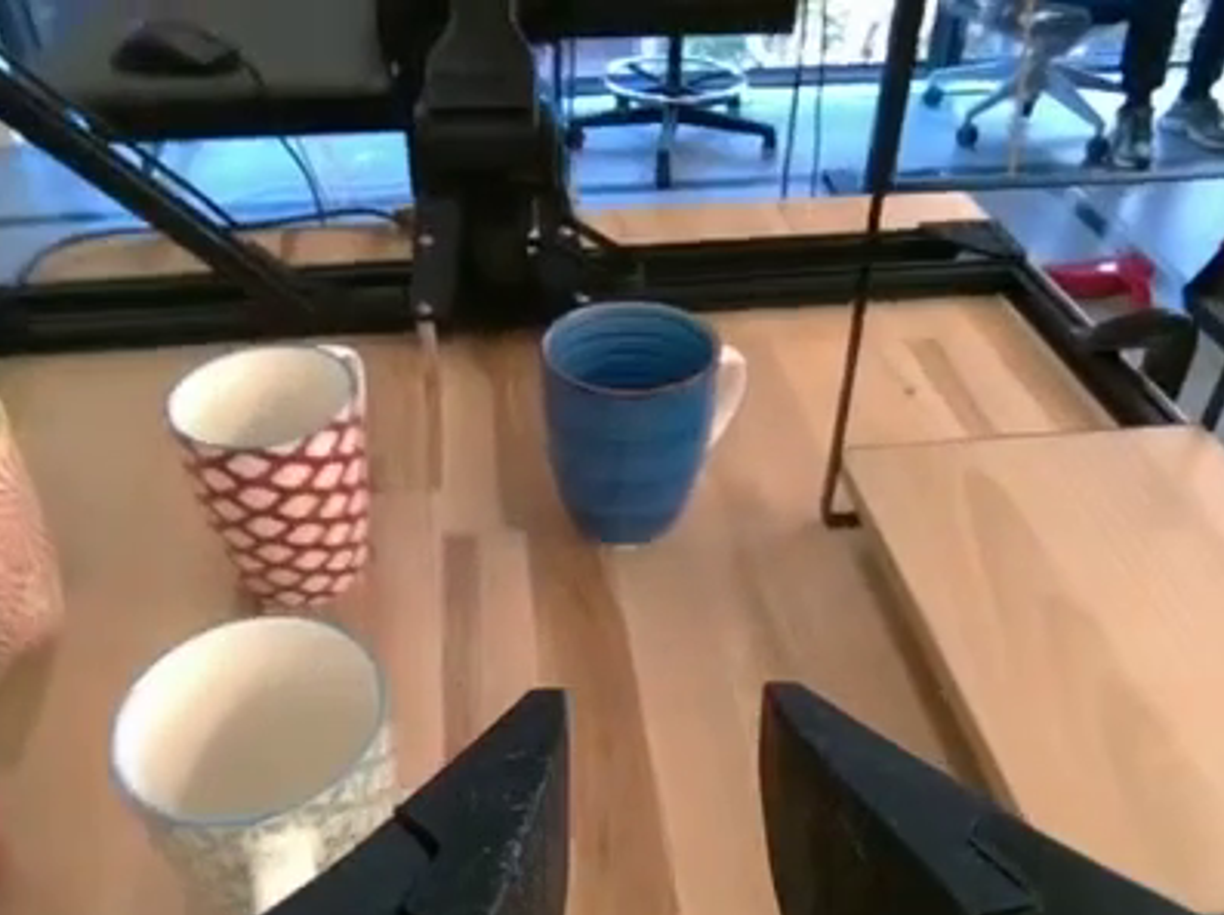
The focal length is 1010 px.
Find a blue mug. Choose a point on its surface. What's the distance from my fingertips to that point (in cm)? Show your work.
Where the fingertips would meet: pixel (667, 725), depth: about 10.9 cm
Blue mug: pixel (630, 417), depth: about 45.6 cm
Forward = object depth - fingertip depth = 45.6 - 10.9 = 34.7 cm
Right of the fingertips: about 1.7 cm
Down from the fingertips: about -8.1 cm
Distance = sqrt(forward^2 + right^2 + down^2) = sqrt(34.7^2 + 1.7^2 + (-8.1)^2) = 35.7 cm
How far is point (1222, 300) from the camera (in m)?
2.375
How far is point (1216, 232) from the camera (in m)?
2.672
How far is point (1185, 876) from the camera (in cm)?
33.0
